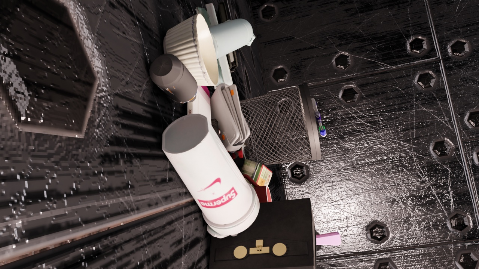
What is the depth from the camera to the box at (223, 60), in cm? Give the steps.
Opposite edges: (206, 4), (229, 85)
Physical span across the line of sight ~ 20.6 cm
Span in the image = sqrt((229 - 206)**2 + (85 - 4)**2) = 84 px
Focal length ~ 340 px
Distance = focal length * physical span / span in the image = 340 * 20.6 / 84 = 83.4 cm
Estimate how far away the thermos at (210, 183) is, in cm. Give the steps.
Opposite edges: (179, 117), (243, 231)
Physical span across the line of sight ~ 19.7 cm
Span in the image = sqrt((243 - 179)**2 + (231 - 117)**2) = 131 px
Distance = focal length * physical span / span in the image = 340 * 19.7 / 131 = 51.1 cm
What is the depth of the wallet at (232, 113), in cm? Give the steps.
Opposite edges: (218, 85), (239, 150)
Physical span across the line of sight ~ 12.8 cm
Span in the image = sqrt((239 - 218)**2 + (150 - 85)**2) = 68 px
Distance = focal length * physical span / span in the image = 340 * 12.8 / 68 = 64.0 cm
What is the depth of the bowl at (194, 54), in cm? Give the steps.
Opposite edges: (199, 14), (199, 85)
Physical span across the line of sight ~ 11.6 cm
Span in the image = 85 - 14 = 71 px
Distance = focal length * physical span / span in the image = 340 * 11.6 / 71 = 55.5 cm
